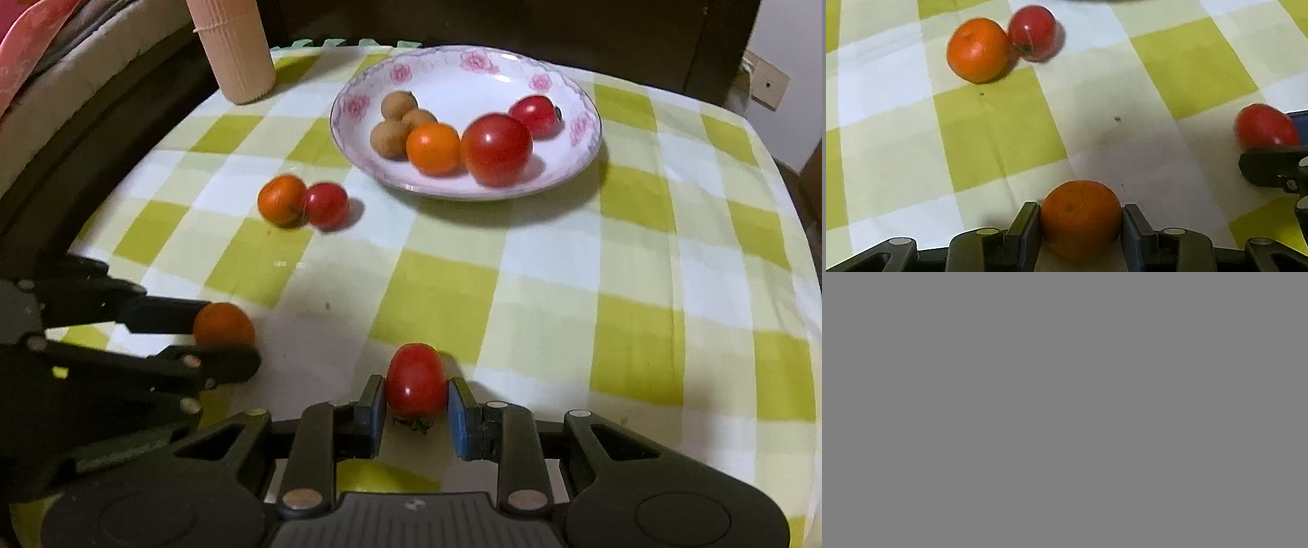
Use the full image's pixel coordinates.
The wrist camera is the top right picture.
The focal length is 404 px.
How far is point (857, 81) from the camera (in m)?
0.202
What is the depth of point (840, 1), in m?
0.233
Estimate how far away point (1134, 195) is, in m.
0.178
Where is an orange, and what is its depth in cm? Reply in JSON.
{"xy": [1080, 219], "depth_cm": 14.0}
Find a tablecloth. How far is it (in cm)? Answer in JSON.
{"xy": [1245, 58], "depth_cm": 21.6}
